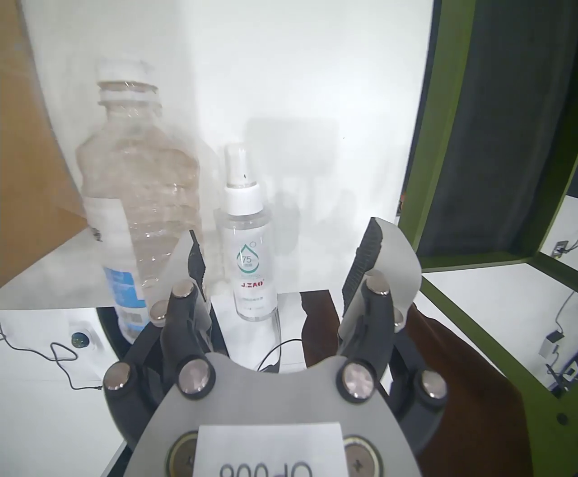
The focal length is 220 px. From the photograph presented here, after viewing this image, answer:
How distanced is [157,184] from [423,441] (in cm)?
15.6

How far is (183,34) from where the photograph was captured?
0.13m

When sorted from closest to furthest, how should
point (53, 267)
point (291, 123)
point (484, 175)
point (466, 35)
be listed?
point (291, 123), point (53, 267), point (466, 35), point (484, 175)

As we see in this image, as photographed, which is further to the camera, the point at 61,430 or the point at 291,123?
the point at 61,430

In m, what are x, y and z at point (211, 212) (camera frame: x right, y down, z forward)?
(-0.057, -0.018, 0.180)

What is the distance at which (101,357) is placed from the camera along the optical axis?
0.60 m

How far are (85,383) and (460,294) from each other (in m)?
2.20

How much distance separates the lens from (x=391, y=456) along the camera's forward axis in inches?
1.75

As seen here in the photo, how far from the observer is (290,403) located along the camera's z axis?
0.176 ft

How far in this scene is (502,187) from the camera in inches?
16.28

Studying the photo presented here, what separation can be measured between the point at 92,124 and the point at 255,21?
0.424 ft

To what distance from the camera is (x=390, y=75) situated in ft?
0.48

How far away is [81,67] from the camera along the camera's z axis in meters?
0.13

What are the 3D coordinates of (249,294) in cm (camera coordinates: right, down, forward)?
(-2.4, 4.8, 17.5)

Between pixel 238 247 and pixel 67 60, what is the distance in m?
0.17

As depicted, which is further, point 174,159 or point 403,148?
point 403,148

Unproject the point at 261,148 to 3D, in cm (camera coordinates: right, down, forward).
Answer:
(-1.3, -6.5, 16.1)

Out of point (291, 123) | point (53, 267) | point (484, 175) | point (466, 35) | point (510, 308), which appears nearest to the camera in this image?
point (291, 123)

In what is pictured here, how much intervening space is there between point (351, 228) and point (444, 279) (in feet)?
4.19

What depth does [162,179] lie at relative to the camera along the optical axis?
12.5 cm

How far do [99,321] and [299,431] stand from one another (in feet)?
2.29

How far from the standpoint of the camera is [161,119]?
146 millimetres

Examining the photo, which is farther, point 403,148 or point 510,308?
point 510,308
